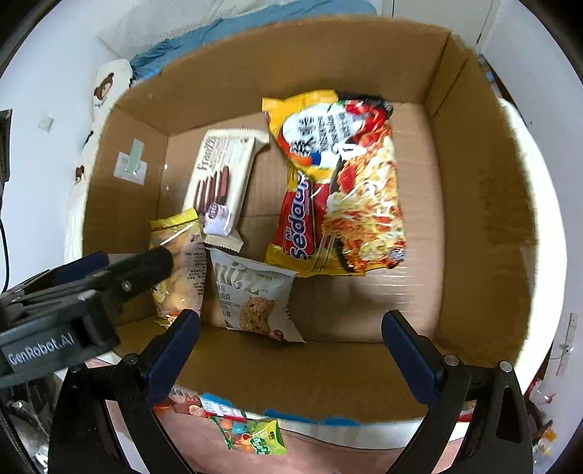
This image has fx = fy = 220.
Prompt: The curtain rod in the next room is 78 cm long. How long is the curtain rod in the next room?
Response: The curtain rod in the next room is 78 cm long.

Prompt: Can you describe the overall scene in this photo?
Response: An open brown cardboard box is seen from above with several packaged snacks inside it. Black gripper fingers reach in from the bottom of the view, and a black cylindrical device is on the left. More colourful packets lie outside the box near the bottom.

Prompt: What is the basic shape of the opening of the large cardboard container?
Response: Roughly rectangular

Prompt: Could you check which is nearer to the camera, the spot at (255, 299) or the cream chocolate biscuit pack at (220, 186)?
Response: spot at (255, 299)

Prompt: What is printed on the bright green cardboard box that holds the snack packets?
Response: The box is brown, not green.

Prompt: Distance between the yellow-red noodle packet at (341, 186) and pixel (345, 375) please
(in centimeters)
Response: 12.2

